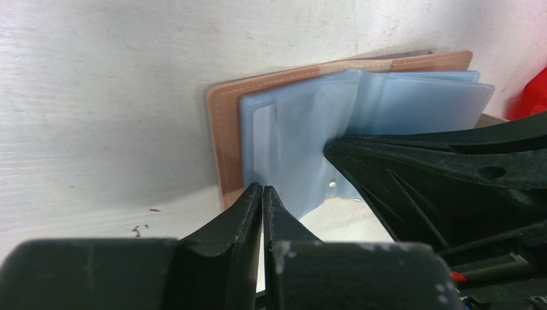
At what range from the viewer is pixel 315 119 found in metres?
0.155

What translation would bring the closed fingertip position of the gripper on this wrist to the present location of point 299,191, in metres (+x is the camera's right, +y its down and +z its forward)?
(0.023, 0.005, 0.034)

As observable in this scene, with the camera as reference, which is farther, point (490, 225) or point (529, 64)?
point (529, 64)

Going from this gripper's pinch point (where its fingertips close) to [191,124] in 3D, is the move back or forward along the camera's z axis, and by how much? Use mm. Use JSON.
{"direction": "back", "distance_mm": 23}

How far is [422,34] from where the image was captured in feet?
0.530

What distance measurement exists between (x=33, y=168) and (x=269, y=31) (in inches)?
4.27

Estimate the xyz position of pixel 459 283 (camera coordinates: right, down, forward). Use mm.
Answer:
(94, 63, 138)

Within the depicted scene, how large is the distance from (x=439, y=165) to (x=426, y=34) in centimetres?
8.4

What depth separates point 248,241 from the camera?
90 mm

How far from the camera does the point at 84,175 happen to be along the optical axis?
4.62 inches

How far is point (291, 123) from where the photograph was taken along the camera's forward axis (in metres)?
0.148

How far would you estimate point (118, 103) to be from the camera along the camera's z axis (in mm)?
107

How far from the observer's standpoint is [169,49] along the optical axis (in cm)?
10.4

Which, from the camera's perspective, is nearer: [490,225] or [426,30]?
[490,225]

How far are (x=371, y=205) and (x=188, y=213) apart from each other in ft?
0.346

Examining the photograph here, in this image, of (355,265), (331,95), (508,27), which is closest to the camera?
(355,265)

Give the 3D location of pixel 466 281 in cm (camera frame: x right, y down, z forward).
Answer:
(9.5, 6.0, 13.6)

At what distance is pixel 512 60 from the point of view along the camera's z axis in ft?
0.741

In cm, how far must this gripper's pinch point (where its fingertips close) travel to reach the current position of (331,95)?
6.3

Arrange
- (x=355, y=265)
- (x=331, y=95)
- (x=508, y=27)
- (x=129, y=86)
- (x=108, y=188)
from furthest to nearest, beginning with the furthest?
(x=508, y=27)
(x=331, y=95)
(x=108, y=188)
(x=129, y=86)
(x=355, y=265)

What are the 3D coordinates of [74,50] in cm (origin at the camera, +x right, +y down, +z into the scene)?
(-6.5, -3.6, 9.1)

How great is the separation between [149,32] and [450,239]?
0.532ft

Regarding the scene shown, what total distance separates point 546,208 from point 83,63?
0.180 meters

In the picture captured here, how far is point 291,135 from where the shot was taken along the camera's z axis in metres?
0.152

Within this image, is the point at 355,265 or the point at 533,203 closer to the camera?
the point at 355,265

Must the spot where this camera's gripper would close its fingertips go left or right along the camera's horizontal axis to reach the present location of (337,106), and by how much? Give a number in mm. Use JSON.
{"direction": "right", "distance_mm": 42}

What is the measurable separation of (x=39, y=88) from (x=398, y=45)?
16.8 cm
